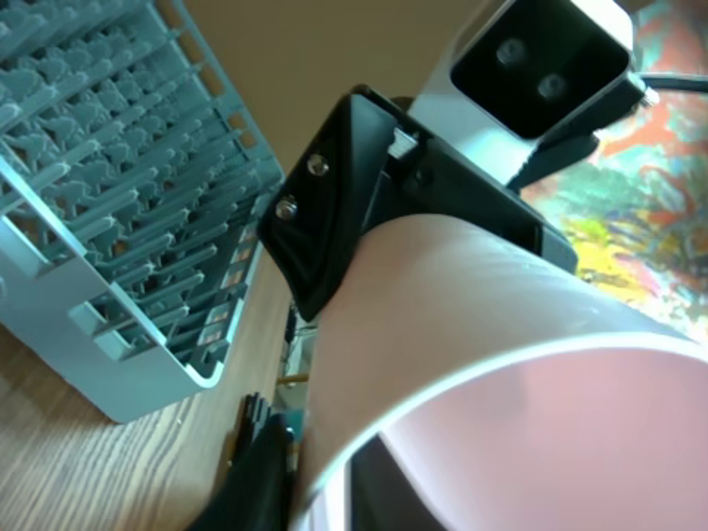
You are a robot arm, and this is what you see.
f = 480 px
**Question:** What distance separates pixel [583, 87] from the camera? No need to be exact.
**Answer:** about 16 cm

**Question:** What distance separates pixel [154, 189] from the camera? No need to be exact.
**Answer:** about 56 cm

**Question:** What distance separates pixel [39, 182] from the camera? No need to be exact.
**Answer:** about 36 cm

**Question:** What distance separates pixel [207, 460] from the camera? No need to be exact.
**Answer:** about 52 cm

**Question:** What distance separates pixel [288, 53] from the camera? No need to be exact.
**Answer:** about 73 cm

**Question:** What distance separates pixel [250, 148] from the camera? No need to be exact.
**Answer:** about 77 cm

